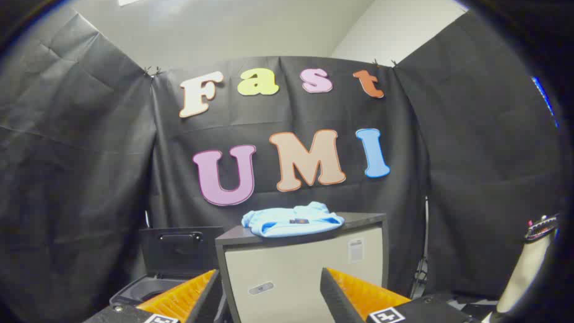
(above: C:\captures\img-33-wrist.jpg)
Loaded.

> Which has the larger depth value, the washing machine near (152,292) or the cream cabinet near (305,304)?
washing machine
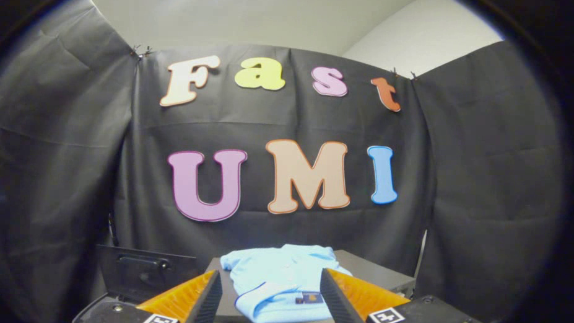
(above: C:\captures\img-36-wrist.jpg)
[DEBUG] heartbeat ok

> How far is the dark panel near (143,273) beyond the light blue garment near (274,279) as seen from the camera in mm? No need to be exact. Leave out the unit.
93
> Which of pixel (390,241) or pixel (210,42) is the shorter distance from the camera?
pixel (390,241)
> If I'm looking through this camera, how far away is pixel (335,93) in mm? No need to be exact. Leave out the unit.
901
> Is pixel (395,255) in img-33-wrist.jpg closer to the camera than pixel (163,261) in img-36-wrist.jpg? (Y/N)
N
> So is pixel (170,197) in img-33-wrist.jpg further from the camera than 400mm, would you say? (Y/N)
Y
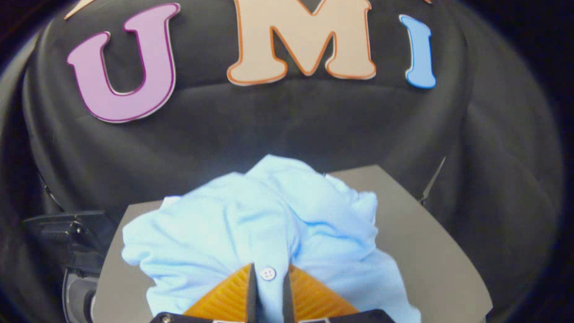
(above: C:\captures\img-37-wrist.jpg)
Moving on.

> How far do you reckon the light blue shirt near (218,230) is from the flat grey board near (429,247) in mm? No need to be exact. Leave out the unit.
209
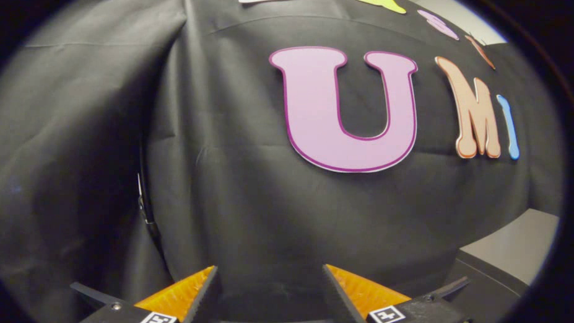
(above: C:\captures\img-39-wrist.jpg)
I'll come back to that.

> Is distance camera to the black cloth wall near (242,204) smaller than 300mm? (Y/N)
N
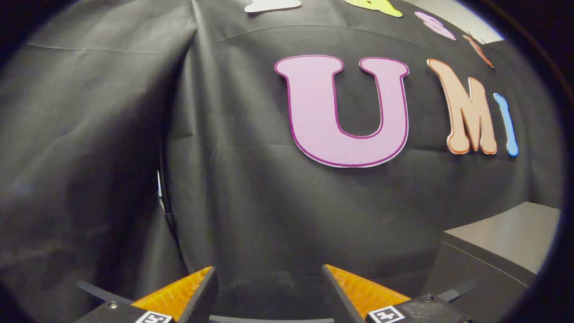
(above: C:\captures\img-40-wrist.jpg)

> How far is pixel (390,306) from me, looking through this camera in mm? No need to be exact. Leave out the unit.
60
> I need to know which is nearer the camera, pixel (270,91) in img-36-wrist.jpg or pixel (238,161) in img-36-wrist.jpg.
pixel (238,161) in img-36-wrist.jpg
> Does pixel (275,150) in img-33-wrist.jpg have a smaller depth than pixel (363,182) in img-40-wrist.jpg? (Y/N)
N
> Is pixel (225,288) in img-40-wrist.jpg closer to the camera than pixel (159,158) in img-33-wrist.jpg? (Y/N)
Y
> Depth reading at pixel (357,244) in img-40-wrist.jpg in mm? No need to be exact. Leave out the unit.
413
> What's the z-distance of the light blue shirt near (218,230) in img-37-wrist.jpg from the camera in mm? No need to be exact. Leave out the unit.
138
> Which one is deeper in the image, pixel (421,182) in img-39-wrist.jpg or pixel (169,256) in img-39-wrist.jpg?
pixel (421,182) in img-39-wrist.jpg
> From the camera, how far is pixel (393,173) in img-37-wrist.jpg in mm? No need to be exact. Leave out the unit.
614
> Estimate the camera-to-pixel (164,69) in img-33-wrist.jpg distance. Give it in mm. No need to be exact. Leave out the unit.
1090
